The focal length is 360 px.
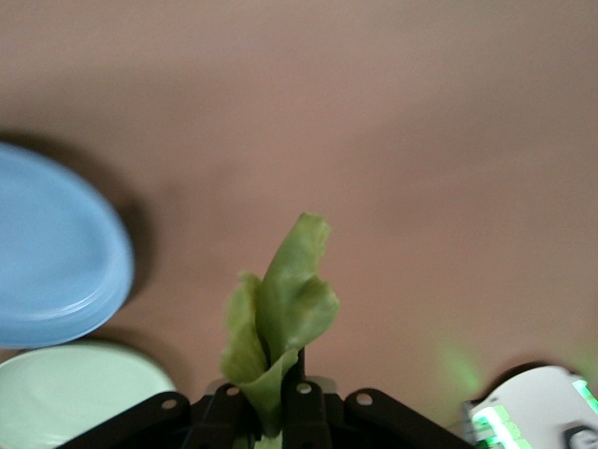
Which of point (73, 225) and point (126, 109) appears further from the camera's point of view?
point (73, 225)

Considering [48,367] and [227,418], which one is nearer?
[227,418]

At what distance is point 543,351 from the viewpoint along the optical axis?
0.53 m

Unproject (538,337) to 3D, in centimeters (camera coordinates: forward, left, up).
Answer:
(51.3, -34.0, -15.9)

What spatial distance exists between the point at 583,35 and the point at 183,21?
328 millimetres

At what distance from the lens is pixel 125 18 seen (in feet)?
0.81

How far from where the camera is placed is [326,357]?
18.03 inches

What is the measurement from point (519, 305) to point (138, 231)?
468 millimetres

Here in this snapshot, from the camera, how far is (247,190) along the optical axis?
327 mm

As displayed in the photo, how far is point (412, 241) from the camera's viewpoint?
1.270ft

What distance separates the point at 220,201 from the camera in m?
0.33

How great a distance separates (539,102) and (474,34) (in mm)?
98

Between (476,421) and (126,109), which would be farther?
(476,421)

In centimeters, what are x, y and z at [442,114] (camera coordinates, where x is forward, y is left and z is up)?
(32.1, -12.6, 9.9)

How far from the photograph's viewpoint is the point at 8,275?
1.059ft

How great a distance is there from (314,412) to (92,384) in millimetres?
397

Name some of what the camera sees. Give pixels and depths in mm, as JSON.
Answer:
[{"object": "lettuce", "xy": [279, 318], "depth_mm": 134}, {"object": "blue plate", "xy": [52, 253], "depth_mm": 318}]

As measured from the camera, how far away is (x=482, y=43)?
0.971ft
